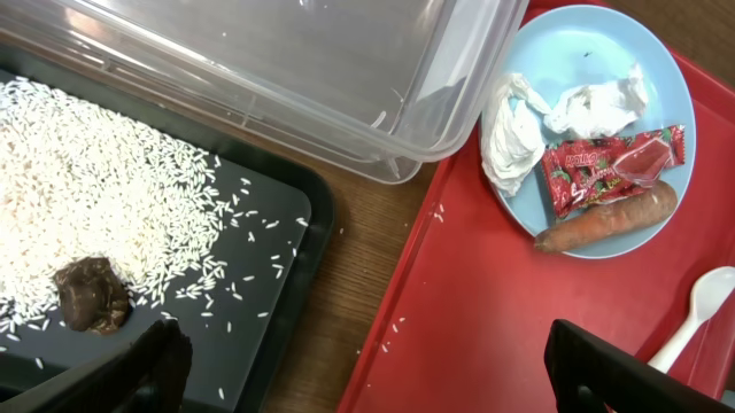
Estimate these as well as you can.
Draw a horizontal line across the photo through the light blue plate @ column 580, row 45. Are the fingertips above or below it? Below.
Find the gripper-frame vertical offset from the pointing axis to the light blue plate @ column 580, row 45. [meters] 0.059 m up.
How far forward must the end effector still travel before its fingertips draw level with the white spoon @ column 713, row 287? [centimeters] 17.5 cm.
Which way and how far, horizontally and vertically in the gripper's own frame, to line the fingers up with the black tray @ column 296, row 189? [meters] 0.046 m to the left, 0.024 m down.
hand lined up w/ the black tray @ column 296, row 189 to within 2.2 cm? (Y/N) N.
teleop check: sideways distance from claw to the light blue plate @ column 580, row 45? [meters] 0.165 m to the right.
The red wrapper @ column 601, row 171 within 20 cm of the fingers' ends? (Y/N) N.
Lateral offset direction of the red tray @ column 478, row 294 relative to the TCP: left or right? Right.
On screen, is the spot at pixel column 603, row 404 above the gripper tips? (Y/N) N.
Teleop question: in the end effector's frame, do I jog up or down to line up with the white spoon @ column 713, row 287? Down.
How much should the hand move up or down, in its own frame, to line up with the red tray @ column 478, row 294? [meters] 0.103 m down.
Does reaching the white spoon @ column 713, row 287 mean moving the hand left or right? Right.
